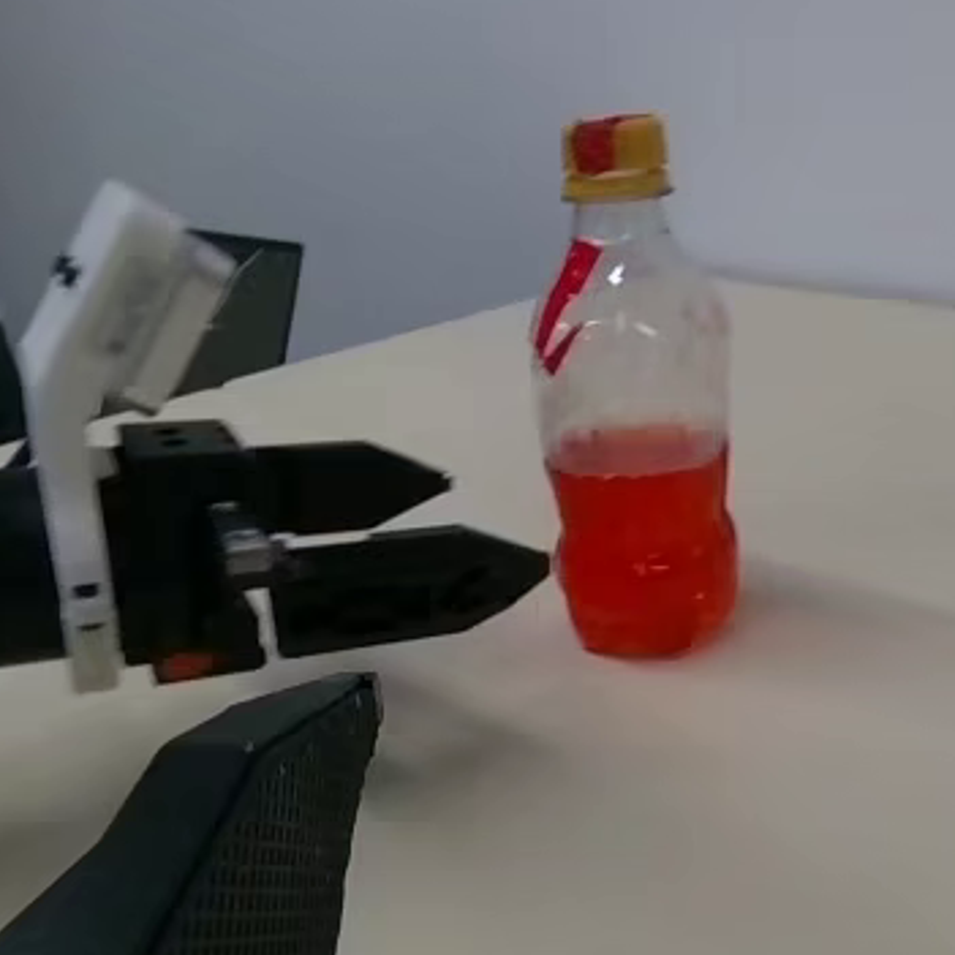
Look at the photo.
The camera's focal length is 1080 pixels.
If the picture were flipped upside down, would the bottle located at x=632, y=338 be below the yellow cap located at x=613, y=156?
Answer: no
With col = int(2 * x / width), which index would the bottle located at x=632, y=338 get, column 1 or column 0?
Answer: column 1
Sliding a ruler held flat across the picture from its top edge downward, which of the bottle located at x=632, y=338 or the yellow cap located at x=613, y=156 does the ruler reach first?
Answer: the yellow cap
